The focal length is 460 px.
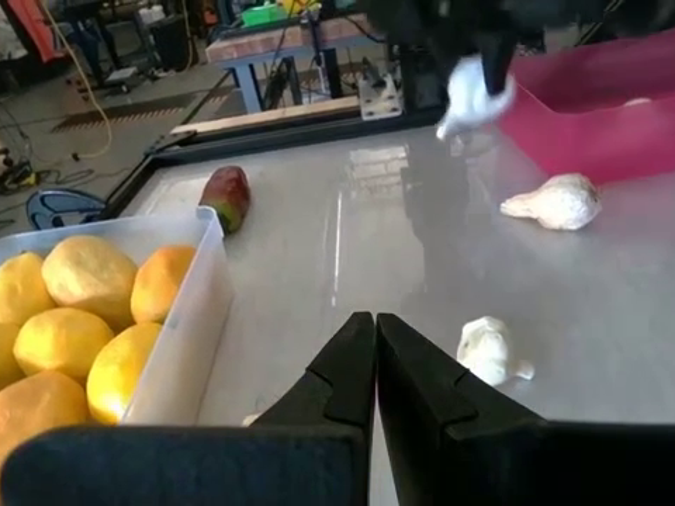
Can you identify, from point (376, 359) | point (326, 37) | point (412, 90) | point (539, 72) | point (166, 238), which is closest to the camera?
point (376, 359)

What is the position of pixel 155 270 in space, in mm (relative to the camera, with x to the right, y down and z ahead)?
(-116, 11, 290)

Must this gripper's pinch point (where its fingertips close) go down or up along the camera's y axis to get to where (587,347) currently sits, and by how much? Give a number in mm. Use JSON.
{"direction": "down", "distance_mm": 32}

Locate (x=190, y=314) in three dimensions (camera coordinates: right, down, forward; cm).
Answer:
(-8.5, 3.5, 26.1)

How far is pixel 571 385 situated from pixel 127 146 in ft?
12.421

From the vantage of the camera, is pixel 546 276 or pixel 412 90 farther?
pixel 412 90

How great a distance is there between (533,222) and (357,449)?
1.169 ft

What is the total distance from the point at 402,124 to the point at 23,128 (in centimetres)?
487.8

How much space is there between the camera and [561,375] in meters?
0.237

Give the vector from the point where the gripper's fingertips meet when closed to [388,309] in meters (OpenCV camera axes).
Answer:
(0.024, 0.018, 0.194)

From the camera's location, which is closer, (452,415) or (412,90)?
(452,415)

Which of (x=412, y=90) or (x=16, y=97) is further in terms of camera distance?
(x=16, y=97)

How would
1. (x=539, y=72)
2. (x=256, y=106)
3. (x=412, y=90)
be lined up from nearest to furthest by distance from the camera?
(x=539, y=72) < (x=412, y=90) < (x=256, y=106)

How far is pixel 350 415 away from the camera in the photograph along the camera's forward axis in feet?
0.197

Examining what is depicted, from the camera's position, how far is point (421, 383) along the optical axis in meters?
0.070

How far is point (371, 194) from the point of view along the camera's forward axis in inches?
17.29

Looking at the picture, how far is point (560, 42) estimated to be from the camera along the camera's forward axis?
0.496 metres

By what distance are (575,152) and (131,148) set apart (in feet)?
11.822

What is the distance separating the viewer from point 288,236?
0.403 meters

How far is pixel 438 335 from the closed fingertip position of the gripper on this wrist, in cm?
17.8

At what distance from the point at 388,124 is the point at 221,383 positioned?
0.391 meters

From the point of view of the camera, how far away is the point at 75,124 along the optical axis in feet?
13.860

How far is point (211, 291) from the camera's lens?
0.298 meters

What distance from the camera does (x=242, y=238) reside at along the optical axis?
0.415m

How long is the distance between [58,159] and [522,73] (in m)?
3.912

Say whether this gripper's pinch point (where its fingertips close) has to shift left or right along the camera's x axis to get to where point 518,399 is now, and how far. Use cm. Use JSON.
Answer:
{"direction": "right", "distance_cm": 8.2}

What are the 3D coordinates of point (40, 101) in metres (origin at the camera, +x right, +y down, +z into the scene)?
(-3.108, -1.579, 4.719)
